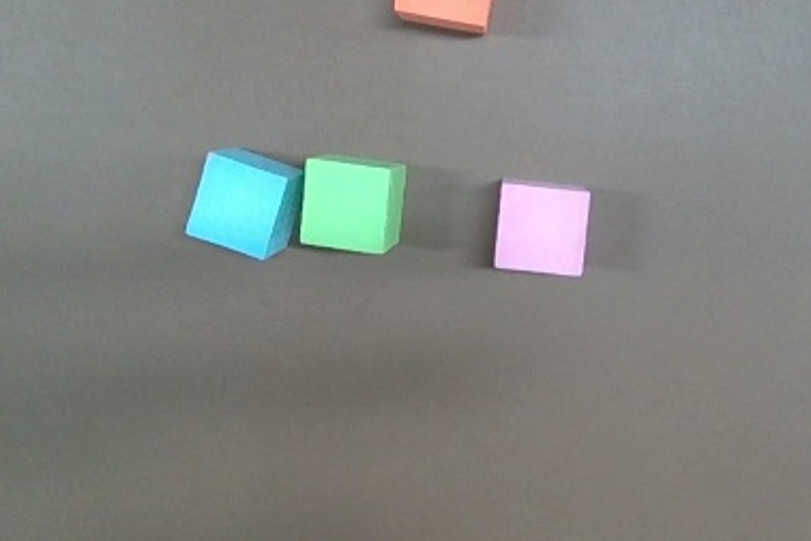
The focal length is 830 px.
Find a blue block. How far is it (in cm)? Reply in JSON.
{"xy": [247, 202], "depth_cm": 57.6}
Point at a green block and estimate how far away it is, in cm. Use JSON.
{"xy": [352, 196], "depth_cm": 57.4}
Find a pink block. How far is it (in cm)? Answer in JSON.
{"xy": [543, 217], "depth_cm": 57.8}
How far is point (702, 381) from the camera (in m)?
0.658
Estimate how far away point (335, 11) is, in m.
0.613
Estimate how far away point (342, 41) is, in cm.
61.7
